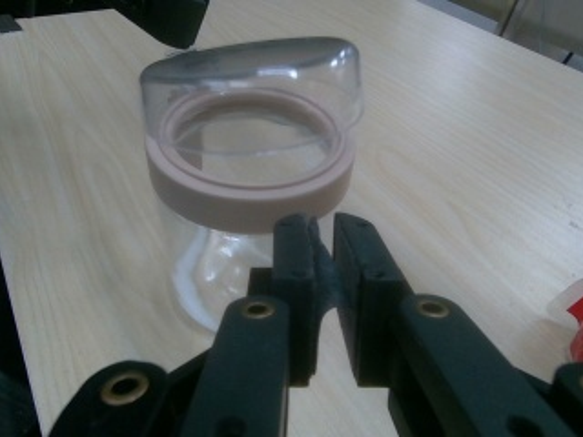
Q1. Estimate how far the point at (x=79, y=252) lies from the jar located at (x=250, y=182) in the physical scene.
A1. That's roughly 14cm.

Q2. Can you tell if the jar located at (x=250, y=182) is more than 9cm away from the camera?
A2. Yes

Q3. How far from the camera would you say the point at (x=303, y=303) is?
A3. Estimated at 8cm.

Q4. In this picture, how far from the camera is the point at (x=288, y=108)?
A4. 17cm, roughly.

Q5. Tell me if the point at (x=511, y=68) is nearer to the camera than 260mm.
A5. No

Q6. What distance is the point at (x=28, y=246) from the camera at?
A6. 21cm or so.

